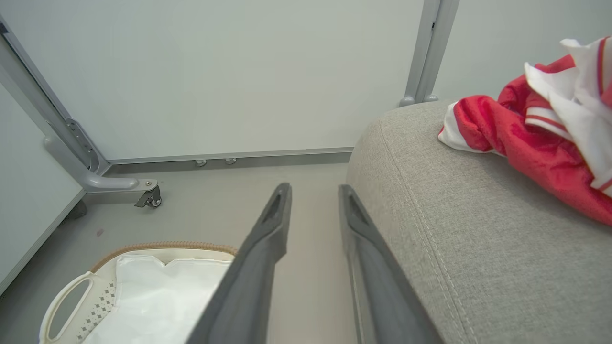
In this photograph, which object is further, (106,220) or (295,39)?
(106,220)

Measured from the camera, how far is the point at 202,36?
52.5cm

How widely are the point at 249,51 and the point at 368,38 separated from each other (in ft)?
0.915

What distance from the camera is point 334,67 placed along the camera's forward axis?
0.578 m

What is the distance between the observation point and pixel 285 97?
627 millimetres

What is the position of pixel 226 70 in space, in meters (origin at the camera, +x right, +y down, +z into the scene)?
(-0.196, -0.251, 0.578)

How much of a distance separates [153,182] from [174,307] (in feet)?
1.252

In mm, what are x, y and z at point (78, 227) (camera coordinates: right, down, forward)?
(-662, 162, 658)

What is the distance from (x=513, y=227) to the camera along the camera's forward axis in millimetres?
186

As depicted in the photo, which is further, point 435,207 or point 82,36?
point 82,36

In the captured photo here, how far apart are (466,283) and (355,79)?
53.2 centimetres

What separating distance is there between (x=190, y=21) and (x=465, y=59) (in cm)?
65.5

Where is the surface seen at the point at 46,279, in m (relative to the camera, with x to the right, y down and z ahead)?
(-0.640, 0.267, 0.540)

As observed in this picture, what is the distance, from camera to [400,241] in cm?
23.3

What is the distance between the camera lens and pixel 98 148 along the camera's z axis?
0.722 m

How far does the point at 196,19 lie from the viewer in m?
0.503

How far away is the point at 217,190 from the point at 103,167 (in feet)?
1.295

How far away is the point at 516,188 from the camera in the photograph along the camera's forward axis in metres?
0.210

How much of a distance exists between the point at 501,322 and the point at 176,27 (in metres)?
0.698

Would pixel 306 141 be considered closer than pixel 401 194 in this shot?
No

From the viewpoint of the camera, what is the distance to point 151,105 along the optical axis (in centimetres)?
63.4

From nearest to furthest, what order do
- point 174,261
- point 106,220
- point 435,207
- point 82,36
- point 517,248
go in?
point 517,248 < point 435,207 < point 174,261 < point 82,36 < point 106,220

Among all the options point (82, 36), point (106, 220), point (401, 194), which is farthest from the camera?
point (106, 220)
